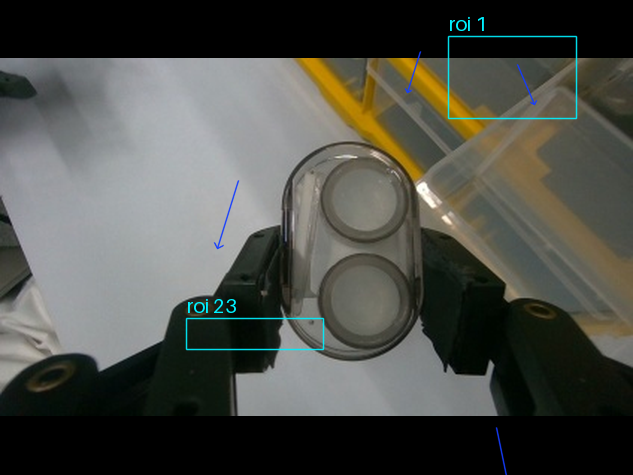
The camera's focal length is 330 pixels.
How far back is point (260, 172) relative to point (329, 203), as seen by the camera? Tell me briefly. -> Something like 25.3 centimeters.
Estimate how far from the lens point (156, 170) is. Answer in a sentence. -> That's 33.8 centimeters.
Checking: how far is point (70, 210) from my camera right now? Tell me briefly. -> 32.7 centimeters.
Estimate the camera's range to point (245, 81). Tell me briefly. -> Maybe 36.7 centimeters.
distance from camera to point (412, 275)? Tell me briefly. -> Somewhere near 8.4 centimeters.
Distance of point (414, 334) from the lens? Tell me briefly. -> Depth: 28.4 centimeters.
